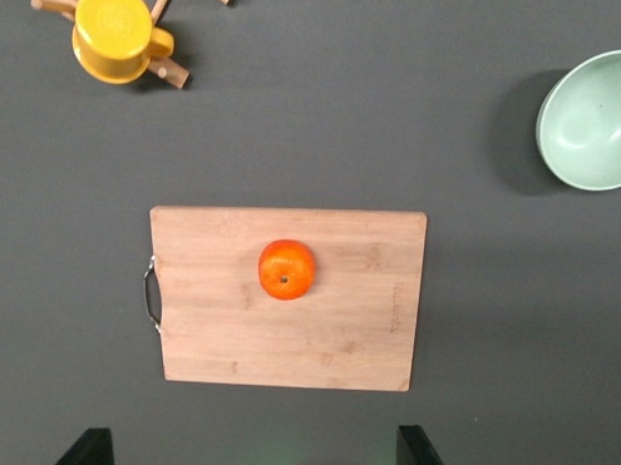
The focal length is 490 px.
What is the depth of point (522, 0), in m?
0.500
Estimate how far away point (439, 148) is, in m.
0.553
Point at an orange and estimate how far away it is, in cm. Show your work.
Position in the image: (286, 270)
Edge pixels: (287, 240), (287, 300)
Apparent size = 300 - 240 = 60 px
True size ≈ 6.9 cm
Depth = focal length · true size / apparent size = 490 · 6.9 / 60 = 56.4 cm
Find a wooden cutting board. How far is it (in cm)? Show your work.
Position in the image: (286, 342)
Edge pixels: (160, 293), (416, 302)
Apparent size = √((416 - 160)² + (302 - 293)²) = 256 px
True size ≈ 32.3 cm
Depth = focal length · true size / apparent size = 490 · 32.3 / 256 = 61.8 cm
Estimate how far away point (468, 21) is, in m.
0.510
